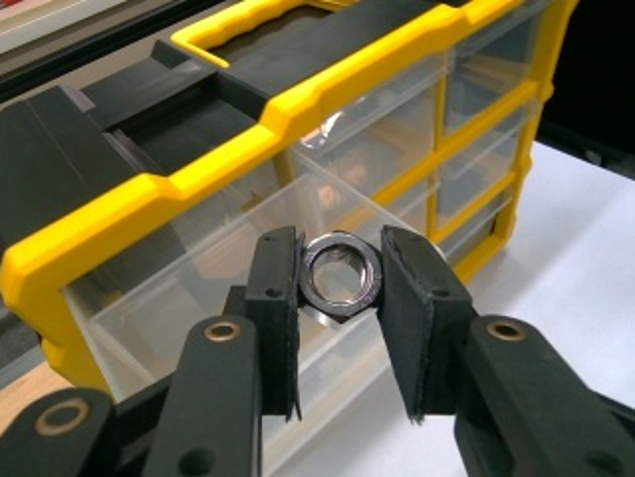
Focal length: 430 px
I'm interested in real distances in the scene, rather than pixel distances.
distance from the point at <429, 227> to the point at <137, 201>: 26.5 cm
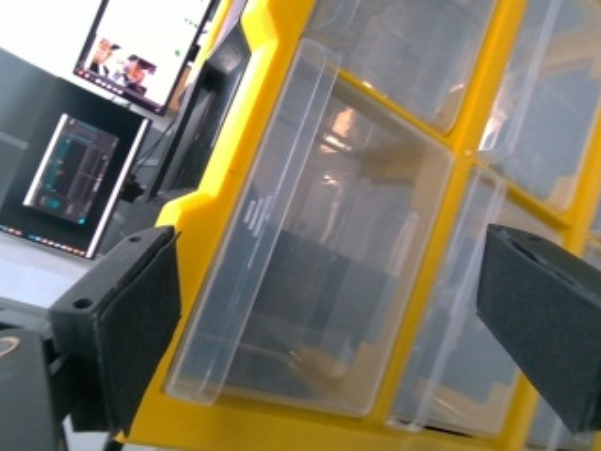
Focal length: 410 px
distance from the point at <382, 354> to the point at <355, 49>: 11.9 cm
